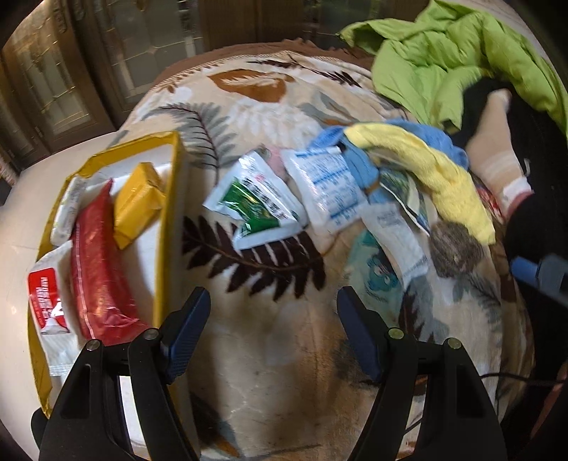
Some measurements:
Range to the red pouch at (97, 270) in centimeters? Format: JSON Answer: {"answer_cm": 13.4}
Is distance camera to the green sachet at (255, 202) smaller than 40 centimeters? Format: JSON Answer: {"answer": true}
